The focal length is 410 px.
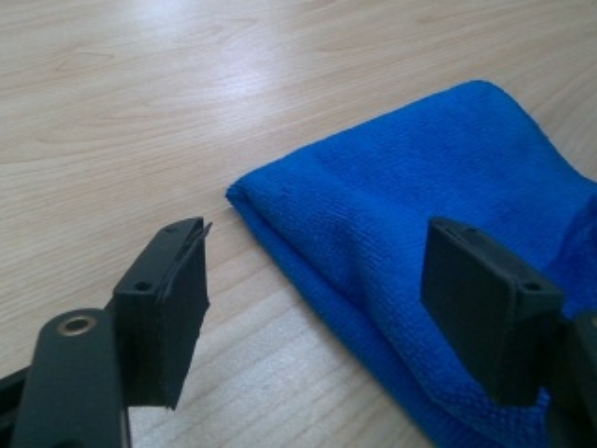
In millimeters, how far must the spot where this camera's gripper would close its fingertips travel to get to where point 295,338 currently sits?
44

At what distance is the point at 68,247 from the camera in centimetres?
15.0

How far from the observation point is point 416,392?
13.0cm

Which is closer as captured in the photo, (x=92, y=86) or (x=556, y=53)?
(x=92, y=86)

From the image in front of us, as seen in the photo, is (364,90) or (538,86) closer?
(364,90)

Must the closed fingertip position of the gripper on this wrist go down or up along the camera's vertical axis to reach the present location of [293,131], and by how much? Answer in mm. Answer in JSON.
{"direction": "up", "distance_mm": 55}

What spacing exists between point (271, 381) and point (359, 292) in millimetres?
42

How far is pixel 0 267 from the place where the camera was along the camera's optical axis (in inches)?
5.55

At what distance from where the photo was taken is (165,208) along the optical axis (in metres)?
0.168

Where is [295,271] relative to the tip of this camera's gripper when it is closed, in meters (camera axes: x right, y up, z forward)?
(-0.004, -0.010, 0.038)

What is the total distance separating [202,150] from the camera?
0.191 metres

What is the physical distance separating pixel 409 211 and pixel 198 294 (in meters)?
0.103

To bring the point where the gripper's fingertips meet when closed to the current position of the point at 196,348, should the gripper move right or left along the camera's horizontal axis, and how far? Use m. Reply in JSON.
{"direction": "left", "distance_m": 0.037}

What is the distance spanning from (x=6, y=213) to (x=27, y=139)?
44mm

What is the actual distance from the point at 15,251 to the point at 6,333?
0.033 meters

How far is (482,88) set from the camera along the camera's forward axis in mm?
204

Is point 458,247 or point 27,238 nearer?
point 458,247

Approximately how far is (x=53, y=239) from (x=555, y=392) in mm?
162

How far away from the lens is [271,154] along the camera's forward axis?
19.6 centimetres

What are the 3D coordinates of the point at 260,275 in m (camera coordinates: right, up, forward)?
(-0.015, -0.020, 0.156)

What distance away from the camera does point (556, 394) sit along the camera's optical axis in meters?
0.070

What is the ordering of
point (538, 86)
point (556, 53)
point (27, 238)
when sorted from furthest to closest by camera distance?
point (556, 53) > point (538, 86) > point (27, 238)

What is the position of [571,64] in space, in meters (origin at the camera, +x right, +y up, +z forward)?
(0.188, 0.110, 0.289)

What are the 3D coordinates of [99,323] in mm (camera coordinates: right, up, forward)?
(-33, -17, 65)

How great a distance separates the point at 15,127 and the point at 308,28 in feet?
0.615

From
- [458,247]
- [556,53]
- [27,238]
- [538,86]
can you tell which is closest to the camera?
[458,247]

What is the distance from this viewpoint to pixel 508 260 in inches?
3.15
